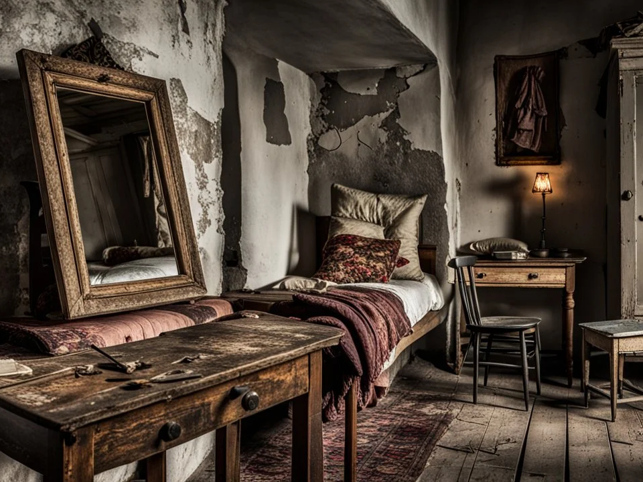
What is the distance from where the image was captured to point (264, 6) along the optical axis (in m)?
3.53

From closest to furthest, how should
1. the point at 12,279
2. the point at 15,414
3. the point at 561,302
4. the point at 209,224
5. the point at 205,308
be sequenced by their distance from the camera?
the point at 15,414, the point at 12,279, the point at 205,308, the point at 209,224, the point at 561,302

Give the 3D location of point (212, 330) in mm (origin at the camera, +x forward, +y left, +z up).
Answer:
(2182, 377, -310)

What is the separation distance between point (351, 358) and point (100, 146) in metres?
1.35

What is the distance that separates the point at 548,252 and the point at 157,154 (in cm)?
330

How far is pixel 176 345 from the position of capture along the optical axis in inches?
76.0

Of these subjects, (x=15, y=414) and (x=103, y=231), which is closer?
(x=15, y=414)

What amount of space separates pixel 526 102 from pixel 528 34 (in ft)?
1.92

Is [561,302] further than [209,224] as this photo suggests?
Yes

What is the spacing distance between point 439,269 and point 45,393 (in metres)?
3.81

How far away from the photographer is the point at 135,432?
1425 mm

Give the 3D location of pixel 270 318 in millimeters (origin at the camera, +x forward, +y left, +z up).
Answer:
(2454, 200, -304)

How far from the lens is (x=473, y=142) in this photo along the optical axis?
5385 mm

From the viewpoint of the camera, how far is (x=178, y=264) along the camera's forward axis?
2612 mm

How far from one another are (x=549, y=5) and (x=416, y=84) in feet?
4.47

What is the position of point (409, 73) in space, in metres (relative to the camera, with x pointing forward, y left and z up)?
(4.91, -0.68, 1.30)

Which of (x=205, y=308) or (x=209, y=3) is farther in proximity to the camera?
(x=209, y=3)

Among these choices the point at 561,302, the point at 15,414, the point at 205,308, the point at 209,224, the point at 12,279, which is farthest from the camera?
the point at 561,302

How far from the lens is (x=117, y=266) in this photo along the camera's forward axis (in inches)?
90.7

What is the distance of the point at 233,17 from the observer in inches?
146

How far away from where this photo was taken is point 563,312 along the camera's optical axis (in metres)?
4.53

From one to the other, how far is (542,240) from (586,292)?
2.15 ft

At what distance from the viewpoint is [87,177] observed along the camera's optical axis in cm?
222
